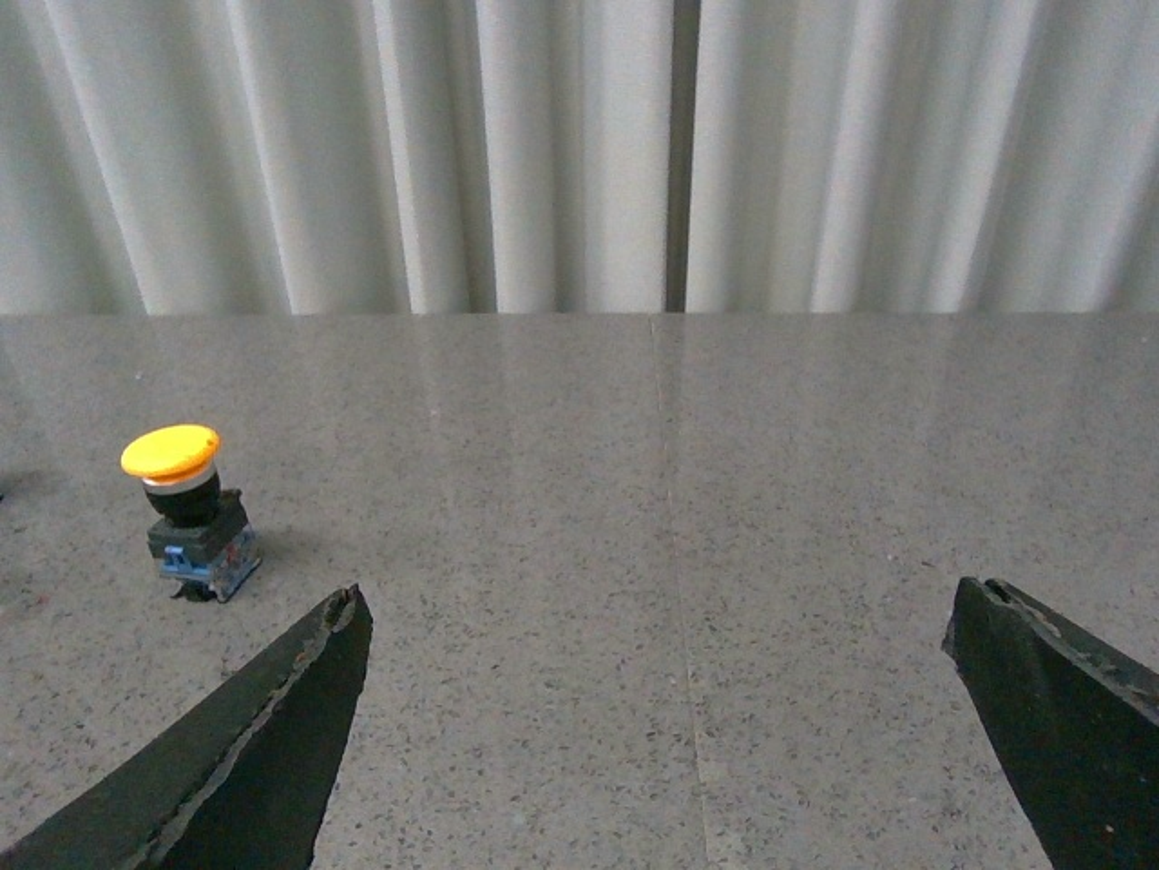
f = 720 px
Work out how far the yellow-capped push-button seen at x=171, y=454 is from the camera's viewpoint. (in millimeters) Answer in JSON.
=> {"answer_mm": 300}
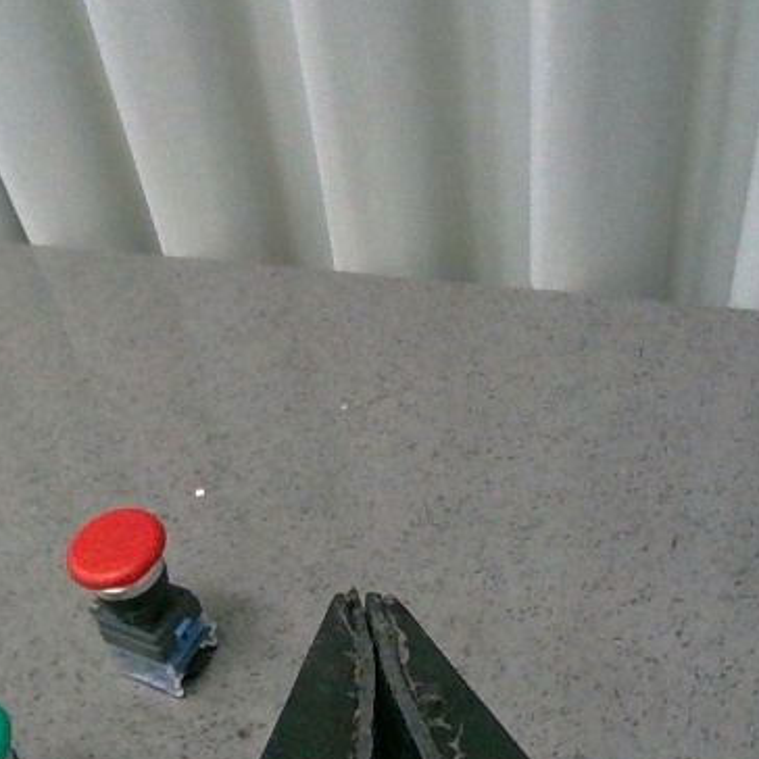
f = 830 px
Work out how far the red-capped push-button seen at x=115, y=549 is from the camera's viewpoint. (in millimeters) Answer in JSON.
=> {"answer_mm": 304}
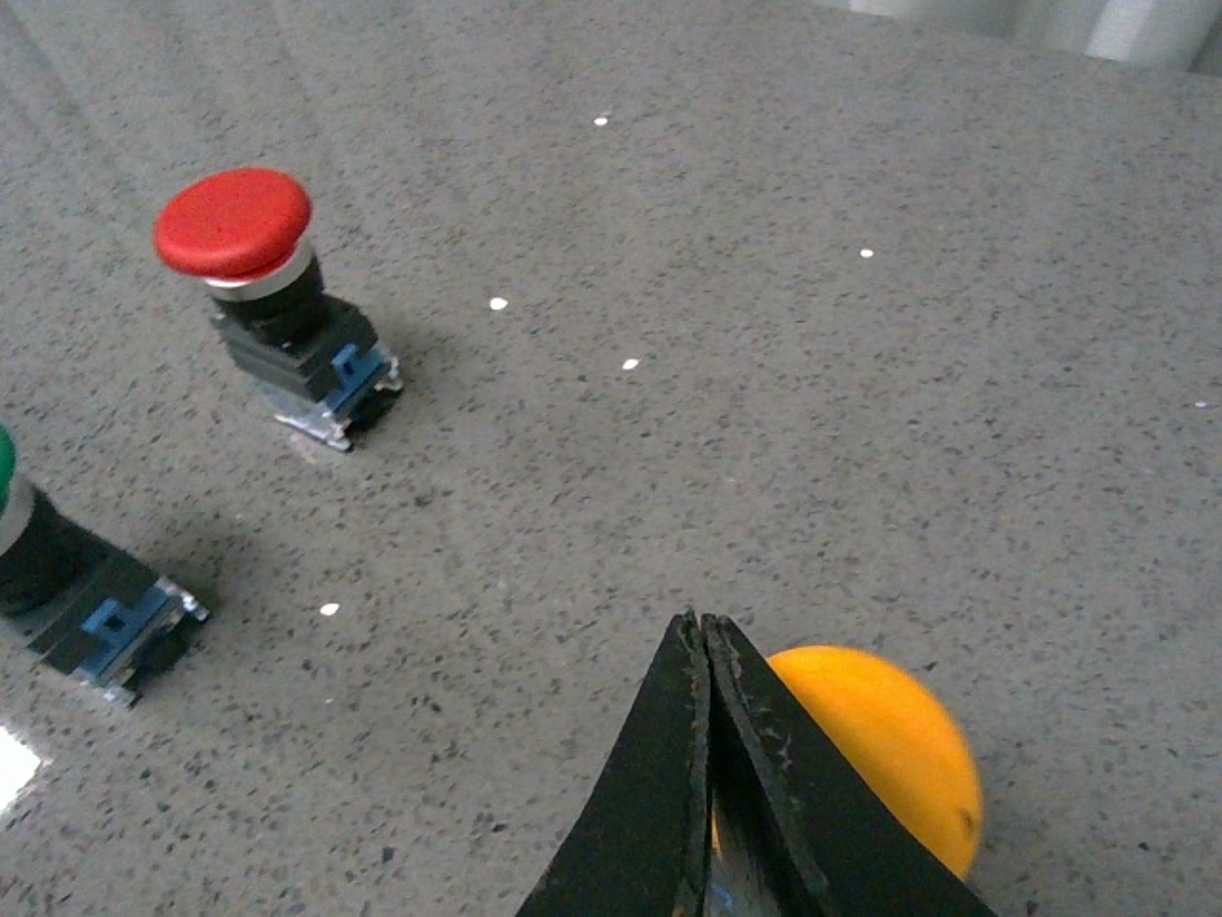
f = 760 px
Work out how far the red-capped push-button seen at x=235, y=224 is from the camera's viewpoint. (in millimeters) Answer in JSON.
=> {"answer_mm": 181}
